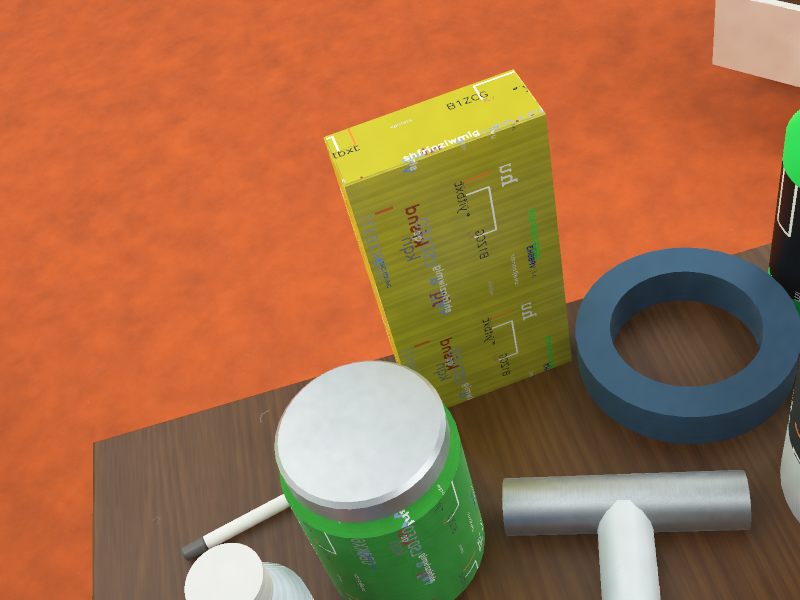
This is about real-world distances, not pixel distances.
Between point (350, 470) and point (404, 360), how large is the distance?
110 mm

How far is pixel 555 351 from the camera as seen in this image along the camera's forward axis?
0.52m

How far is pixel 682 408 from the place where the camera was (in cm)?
47.2

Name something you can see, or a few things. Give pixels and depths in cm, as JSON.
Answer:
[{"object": "jar", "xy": [381, 483], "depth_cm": 38.2}, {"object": "hammer", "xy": [627, 516], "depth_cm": 44.0}]

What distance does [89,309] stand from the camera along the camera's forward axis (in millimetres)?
1615

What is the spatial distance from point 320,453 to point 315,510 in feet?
0.07

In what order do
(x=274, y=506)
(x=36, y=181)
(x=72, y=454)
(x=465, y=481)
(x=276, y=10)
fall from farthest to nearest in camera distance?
(x=276, y=10) > (x=36, y=181) > (x=72, y=454) > (x=274, y=506) > (x=465, y=481)

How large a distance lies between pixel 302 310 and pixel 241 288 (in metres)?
0.12

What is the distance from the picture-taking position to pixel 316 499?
38.4cm

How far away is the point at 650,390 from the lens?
1.582ft

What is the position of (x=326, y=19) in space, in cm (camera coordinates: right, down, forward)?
(-15.4, -58.8, 205.3)

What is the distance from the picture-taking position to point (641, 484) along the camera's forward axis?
44.7cm

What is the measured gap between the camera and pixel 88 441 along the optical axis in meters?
1.43

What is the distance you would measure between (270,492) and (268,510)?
1.6 cm

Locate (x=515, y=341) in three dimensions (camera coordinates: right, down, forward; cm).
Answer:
(6.0, 2.1, 50.5)

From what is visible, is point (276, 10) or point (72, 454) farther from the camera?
point (276, 10)

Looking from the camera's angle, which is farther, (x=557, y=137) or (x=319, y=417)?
(x=557, y=137)

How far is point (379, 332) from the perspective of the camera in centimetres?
146.0
